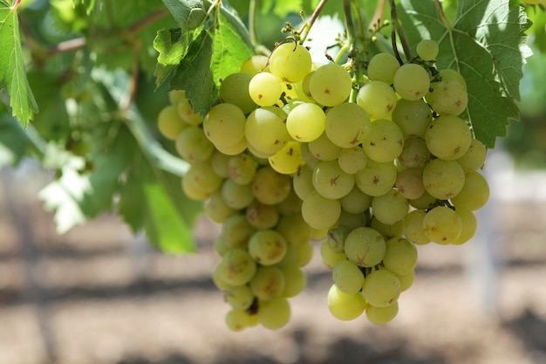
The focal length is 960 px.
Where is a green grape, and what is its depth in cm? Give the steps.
Location: (267, 130)
Endpoints: (263, 107), (270, 154)
Apparent size = √((270 − 263)² + (154 − 107)²) = 48 px
Physical size ≈ 2.1 cm
Distance from the camera = focal length × physical size / apparent size = 960 × 2.1 / 48 = 42.0 cm
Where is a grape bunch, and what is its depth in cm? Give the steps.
Location: (328, 176)
Endpoints: (187, 195), (482, 145)
Apparent size = √((482 − 187)² + (195 − 145)²) = 299 px
Physical size ≈ 13.6 cm
Distance from the camera = focal length × physical size / apparent size = 960 × 13.6 / 299 = 43.7 cm
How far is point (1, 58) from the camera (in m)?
0.465
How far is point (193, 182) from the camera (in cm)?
53.3
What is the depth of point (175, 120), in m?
0.530
